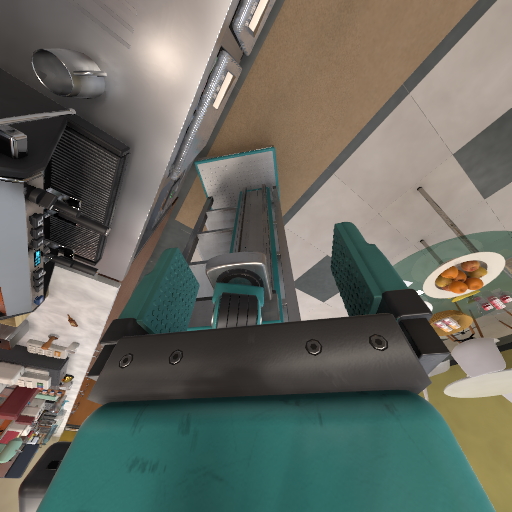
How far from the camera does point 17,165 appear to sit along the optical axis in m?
0.322

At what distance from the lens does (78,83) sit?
1.358 ft

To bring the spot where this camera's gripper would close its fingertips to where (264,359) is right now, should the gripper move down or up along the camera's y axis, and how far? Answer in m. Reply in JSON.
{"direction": "down", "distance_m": 0.029}

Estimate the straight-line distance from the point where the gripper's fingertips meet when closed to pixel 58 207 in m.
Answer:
0.520

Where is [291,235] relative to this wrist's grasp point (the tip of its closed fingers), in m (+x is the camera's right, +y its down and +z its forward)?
(0.342, -0.200, 1.785)

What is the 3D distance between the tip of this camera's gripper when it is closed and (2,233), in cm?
54.1

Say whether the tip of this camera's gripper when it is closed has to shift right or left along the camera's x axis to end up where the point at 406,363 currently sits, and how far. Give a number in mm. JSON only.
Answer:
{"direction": "right", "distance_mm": 37}

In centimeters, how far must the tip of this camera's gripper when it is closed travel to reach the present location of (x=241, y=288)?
42.9

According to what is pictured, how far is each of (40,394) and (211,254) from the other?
2552mm

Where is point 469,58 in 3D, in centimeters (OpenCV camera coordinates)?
(119.9, -110.9, 111.5)

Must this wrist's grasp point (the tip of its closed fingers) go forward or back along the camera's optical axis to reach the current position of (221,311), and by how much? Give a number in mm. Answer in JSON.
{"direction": "forward", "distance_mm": 307}

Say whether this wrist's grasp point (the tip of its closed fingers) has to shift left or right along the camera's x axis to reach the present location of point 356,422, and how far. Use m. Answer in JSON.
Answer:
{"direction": "right", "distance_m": 0.021}

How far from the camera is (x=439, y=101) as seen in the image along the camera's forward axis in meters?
1.240

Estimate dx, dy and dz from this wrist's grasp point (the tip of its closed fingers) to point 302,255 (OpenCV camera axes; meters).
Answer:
(0.487, -0.007, 1.950)

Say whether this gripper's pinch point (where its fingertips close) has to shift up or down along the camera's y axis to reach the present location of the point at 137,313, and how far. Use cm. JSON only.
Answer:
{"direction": "down", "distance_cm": 2.4}

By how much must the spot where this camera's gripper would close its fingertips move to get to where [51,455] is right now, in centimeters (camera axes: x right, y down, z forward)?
(-34.5, 33.4, 20.3)

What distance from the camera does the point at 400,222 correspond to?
5.938 ft

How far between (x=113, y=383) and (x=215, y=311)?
399mm

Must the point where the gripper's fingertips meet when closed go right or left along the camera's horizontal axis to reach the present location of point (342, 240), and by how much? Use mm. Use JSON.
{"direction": "right", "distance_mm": 43}

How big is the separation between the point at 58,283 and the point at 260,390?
1264 mm
